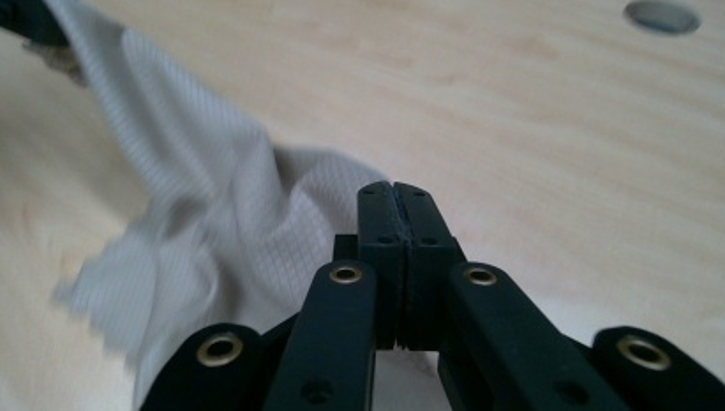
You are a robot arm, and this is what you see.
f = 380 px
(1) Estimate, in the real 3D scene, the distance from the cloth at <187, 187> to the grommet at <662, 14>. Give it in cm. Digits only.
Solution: 36.5
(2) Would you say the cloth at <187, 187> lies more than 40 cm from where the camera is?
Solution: Nope.
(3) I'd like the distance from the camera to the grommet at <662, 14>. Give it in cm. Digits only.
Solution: 29.7
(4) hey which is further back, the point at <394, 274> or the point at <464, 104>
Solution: point at <464, 104>
